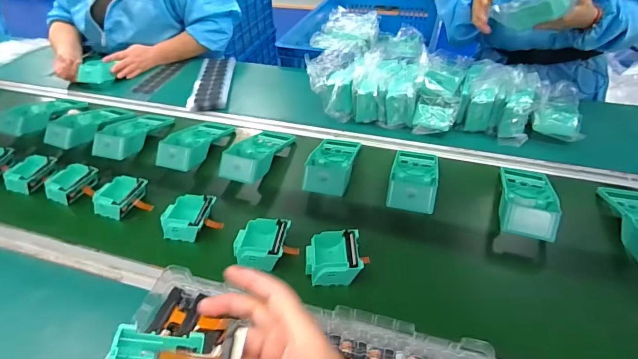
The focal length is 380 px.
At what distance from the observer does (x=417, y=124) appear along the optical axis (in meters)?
0.86

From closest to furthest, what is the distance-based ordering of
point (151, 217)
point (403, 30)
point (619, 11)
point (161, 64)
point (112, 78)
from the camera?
1. point (151, 217)
2. point (619, 11)
3. point (112, 78)
4. point (161, 64)
5. point (403, 30)

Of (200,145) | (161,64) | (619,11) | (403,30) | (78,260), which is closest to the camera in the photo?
(78,260)

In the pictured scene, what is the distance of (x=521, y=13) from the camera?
2.704ft

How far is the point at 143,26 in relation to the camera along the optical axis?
47.56 inches

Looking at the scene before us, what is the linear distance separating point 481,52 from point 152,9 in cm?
105.0

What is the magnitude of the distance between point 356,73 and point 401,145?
187 millimetres

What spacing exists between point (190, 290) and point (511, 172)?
62.9cm

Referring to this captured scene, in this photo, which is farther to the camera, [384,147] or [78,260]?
[384,147]

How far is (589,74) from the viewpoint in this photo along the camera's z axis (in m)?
1.08

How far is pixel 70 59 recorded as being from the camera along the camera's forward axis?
107.4cm

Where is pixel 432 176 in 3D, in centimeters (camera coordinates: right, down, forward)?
(21.5, -0.6, 72.4)

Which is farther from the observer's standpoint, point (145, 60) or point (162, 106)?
point (145, 60)

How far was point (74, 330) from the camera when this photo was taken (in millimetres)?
533

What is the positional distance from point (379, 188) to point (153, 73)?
83.9 cm

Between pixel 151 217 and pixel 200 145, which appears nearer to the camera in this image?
pixel 151 217

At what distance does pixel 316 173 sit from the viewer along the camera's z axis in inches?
27.23

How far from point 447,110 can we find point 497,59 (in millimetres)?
457

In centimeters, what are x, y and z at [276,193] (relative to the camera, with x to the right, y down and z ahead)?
(-8.2, 2.8, 74.1)

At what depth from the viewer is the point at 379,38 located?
177.8 cm

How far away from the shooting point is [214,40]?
1253mm

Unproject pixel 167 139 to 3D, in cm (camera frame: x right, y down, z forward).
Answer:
(-32.1, -8.5, 81.0)

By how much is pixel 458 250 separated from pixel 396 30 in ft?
4.61
